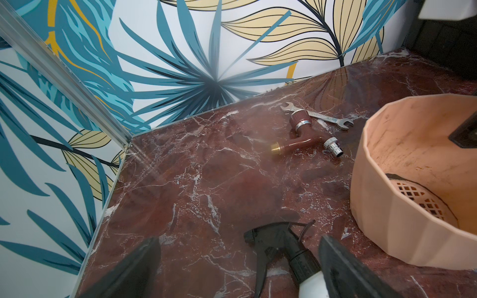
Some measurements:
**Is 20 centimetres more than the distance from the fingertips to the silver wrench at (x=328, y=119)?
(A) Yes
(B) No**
(B) No

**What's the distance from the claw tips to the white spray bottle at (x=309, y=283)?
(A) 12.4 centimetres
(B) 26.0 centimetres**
(A) 12.4 centimetres

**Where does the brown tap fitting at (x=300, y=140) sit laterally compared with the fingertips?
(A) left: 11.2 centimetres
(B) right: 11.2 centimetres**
(B) right: 11.2 centimetres

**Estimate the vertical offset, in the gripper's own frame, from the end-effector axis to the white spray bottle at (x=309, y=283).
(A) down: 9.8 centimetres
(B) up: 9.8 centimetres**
(A) down: 9.8 centimetres

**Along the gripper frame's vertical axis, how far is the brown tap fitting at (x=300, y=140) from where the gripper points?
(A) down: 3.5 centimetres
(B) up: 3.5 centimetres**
(A) down: 3.5 centimetres

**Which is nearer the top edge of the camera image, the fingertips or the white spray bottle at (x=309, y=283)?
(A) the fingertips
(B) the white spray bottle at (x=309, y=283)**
(A) the fingertips

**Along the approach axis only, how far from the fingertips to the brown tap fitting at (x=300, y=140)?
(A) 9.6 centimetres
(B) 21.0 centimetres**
(B) 21.0 centimetres

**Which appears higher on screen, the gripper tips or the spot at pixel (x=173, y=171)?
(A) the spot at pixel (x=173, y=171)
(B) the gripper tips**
(A) the spot at pixel (x=173, y=171)

